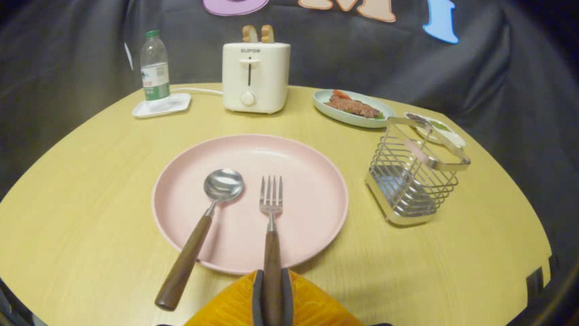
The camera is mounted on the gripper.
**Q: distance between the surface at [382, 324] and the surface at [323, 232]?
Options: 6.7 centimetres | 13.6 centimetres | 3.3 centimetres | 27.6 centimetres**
13.6 centimetres

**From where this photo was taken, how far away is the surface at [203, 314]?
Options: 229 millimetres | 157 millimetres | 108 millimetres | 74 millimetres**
74 millimetres

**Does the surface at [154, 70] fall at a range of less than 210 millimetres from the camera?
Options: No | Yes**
No

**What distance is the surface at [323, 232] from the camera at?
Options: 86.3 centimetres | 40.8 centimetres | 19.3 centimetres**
19.3 centimetres

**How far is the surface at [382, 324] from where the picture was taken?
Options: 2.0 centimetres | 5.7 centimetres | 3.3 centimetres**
5.7 centimetres

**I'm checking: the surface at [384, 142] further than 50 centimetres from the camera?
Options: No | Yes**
No

